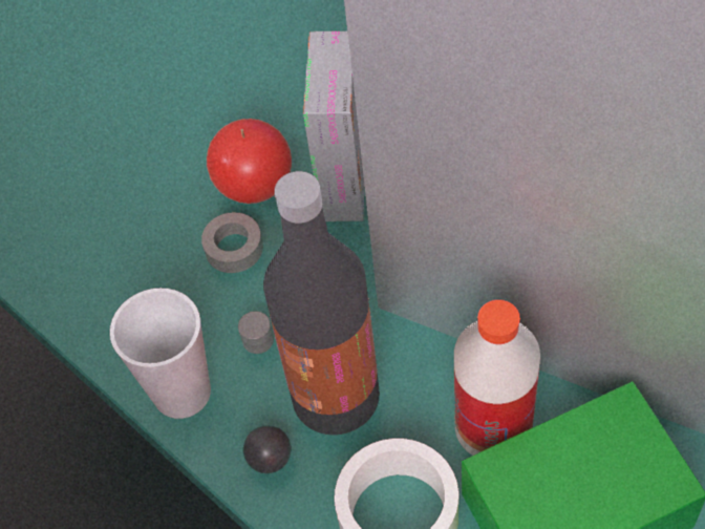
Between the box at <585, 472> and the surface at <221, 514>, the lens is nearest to the box at <585, 472>.
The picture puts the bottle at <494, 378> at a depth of 93.8 cm.
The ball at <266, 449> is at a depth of 102.9 cm.
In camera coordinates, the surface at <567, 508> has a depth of 95.1 cm.
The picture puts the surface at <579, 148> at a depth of 82.2 cm.
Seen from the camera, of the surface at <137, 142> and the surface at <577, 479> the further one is the surface at <137, 142>.
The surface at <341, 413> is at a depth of 104.0 cm.
